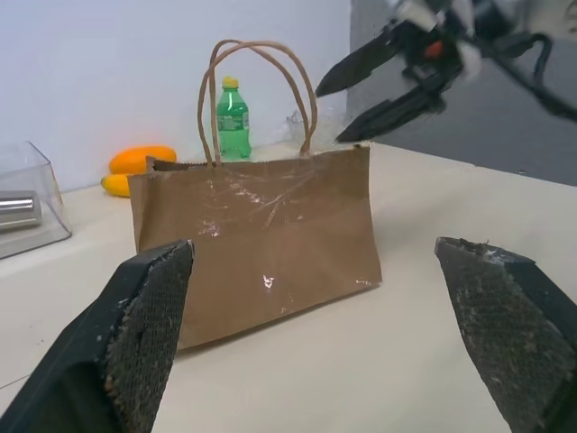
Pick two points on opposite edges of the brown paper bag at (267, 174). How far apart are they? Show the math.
Real span ≈ 18.2 cm
Edges: (134, 220), (340, 149)
Span in the image = √((340 − 134)² + (220 − 149)²) = 218 px
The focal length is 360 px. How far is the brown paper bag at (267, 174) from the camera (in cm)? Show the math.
Distance = focal length × real span / span in the image = 360 × 18.2 / 218 = 30.1 cm
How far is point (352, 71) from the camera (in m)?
0.285
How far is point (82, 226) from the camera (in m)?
0.465
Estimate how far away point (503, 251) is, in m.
0.079
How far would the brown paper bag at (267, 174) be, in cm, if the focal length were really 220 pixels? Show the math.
Distance = focal length × real span / span in the image = 220 × 18.2 / 218 = 18.4 cm
